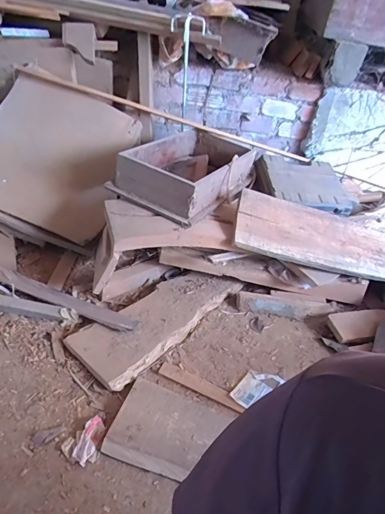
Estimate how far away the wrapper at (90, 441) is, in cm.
82.7
